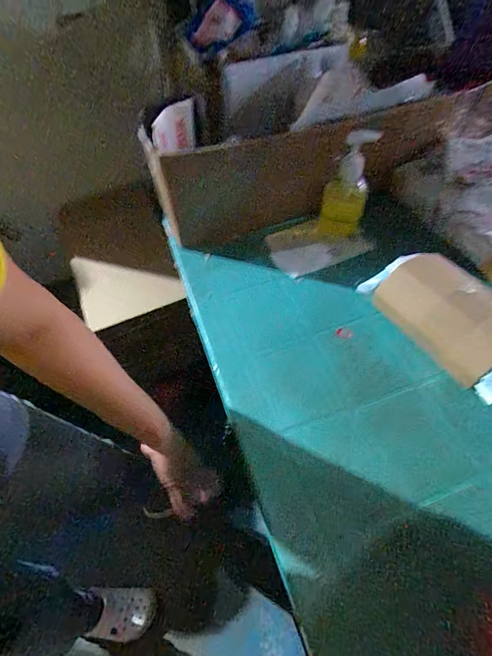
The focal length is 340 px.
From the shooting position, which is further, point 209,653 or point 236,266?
point 209,653

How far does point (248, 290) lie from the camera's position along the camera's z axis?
1.650 ft

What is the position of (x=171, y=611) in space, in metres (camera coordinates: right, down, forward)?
(-0.178, 0.673, 0.807)

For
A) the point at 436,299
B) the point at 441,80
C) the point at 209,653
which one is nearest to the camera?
the point at 436,299

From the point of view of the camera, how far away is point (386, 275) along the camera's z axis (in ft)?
1.434

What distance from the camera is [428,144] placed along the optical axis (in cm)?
63.2

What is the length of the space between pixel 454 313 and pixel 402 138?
1.288 ft

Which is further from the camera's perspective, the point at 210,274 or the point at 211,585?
the point at 211,585

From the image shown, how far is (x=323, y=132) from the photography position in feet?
1.606

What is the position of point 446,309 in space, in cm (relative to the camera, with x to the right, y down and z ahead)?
(24.1, -2.2, 40.9)

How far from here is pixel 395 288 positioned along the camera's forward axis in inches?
17.19

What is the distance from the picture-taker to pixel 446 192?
0.541 metres

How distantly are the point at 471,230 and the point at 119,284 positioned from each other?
67.5 centimetres

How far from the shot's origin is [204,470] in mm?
896

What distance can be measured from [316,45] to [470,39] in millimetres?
203

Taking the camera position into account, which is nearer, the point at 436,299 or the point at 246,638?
the point at 436,299

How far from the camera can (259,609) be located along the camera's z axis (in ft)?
2.591

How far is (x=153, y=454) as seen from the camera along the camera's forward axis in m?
0.407

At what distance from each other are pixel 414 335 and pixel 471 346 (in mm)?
61

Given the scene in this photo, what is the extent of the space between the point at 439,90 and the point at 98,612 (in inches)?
47.52

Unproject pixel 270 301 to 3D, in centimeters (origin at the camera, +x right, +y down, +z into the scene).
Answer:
(3.5, -3.9, 49.3)

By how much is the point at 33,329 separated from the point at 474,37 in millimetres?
604

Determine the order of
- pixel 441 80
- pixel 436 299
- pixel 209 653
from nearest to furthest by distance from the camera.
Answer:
1. pixel 436 299
2. pixel 441 80
3. pixel 209 653
